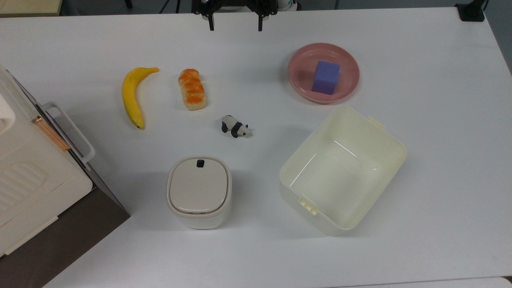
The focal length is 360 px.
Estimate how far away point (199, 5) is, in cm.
62.8
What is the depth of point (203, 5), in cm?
64.0
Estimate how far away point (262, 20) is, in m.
0.662
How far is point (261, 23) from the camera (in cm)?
67.0
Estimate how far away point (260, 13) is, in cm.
64.1
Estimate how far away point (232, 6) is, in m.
0.626
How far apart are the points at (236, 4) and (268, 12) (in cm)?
6.1
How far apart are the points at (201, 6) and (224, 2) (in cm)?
5.5
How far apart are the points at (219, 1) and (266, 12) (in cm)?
9.0
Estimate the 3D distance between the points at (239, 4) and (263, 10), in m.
0.045
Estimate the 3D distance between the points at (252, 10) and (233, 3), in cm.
3.5
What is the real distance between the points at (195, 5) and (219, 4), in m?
0.044
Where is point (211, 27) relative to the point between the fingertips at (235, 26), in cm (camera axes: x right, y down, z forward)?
-4.5, 0.5, -1.4
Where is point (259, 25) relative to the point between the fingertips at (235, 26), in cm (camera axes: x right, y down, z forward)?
4.5, 0.4, -1.8
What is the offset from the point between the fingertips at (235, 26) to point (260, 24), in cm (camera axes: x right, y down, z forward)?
4.8, 0.3, -2.0
